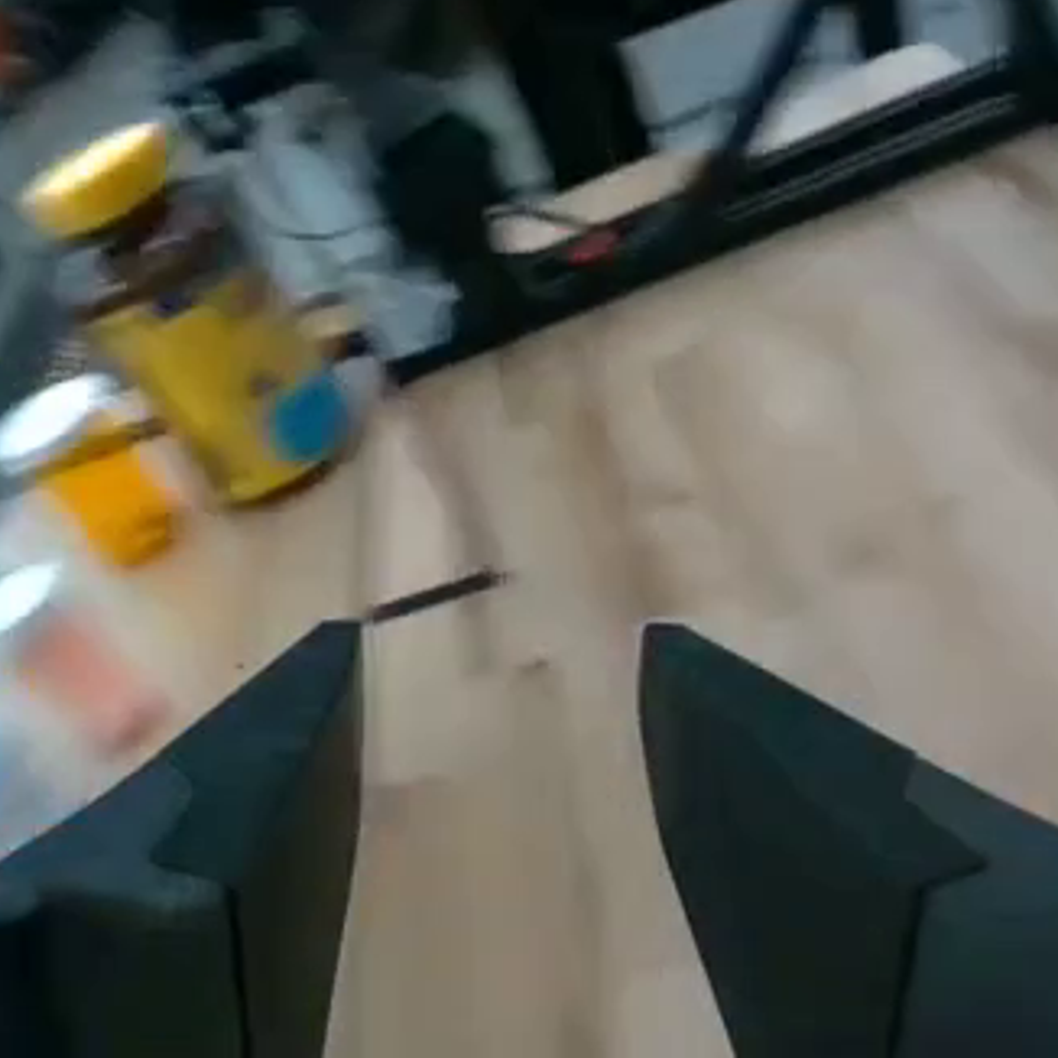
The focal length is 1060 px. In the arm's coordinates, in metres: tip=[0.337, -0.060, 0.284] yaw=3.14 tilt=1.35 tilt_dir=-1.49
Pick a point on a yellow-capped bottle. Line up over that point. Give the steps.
Yellow-capped bottle: pixel (186, 378)
Where the gripper would land: below the image
Gap right in the image ≈ -0.115 m
Gap up in the image ≈ 0.244 m
Image right, in the arm's axes = (cos(yaw), sin(yaw)) = (cos(3.14), sin(3.14)) = (-1.000, 0.002)
Image up, in the arm's axes = (-sin(yaw), cos(yaw)) = (-0.002, -1.000)
Move = gap right × image right + gap up × image up = -0.115 × (-1.000, 0.002) + 0.244 × (-0.002, -1.000) = (0.115, -0.244) m
Target = tip + move = (0.337, -0.060) + (0.115, -0.244) = (0.452, -0.304) m
Distance to move = √(0.115² + (-0.244)²) = 0.270 m
Lined up to begin with (within 0.02 m)? 0.270 ≥ 0.02, so no
